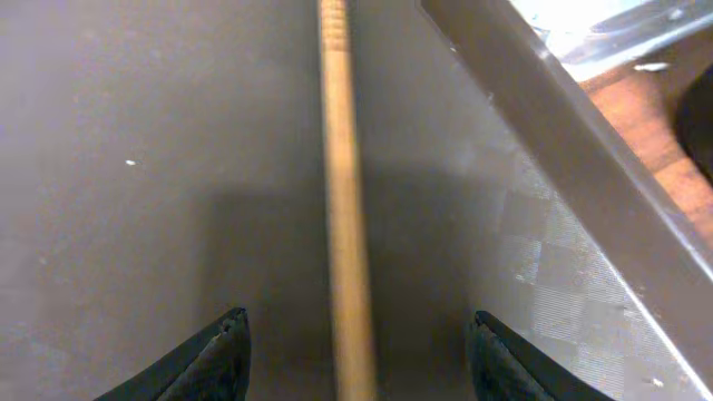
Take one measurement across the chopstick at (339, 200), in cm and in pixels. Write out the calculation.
Physical size: about 1.0 cm
Endpoints: (327, 201), (361, 199)
Apparent size = sqrt((361 - 327)^2 + (201 - 199)^2) = 34 px
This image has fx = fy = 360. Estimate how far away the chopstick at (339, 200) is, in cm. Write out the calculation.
Distance from the camera = focal length * physical size / apparent size = 360 * 1.0 / 34 = 10.6 cm
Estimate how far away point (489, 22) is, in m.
0.108
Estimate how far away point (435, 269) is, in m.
0.103
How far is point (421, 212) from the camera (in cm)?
10.7
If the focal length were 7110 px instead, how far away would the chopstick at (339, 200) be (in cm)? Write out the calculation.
Distance from the camera = focal length * physical size / apparent size = 7110 * 1.0 / 34 = 209.1 cm
